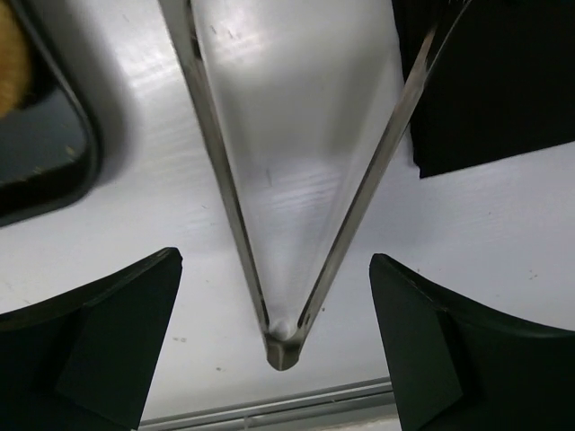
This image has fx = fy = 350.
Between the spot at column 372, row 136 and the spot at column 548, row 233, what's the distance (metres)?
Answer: approx. 0.125 m
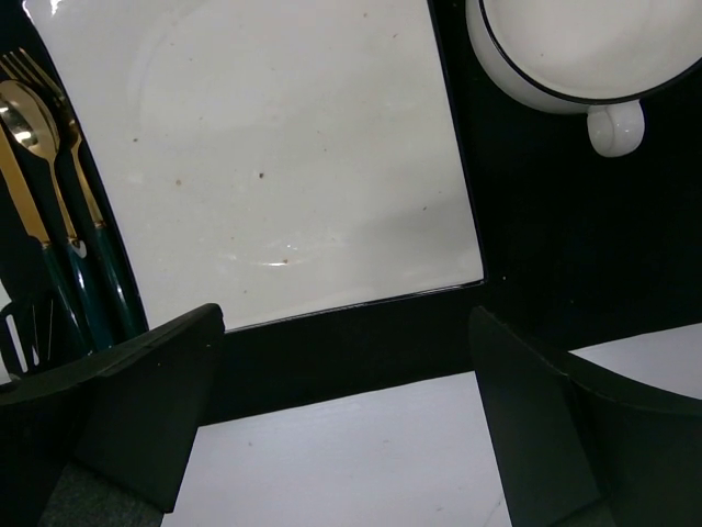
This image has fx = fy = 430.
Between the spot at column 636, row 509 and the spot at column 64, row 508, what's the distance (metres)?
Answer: approx. 0.094 m
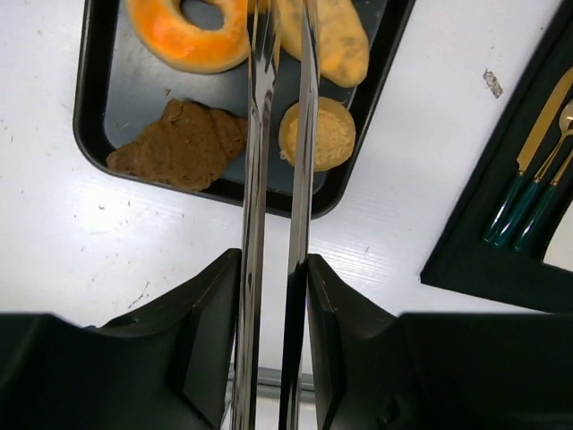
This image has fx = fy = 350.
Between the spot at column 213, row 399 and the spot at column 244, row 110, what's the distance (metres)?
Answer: approx. 0.262 m
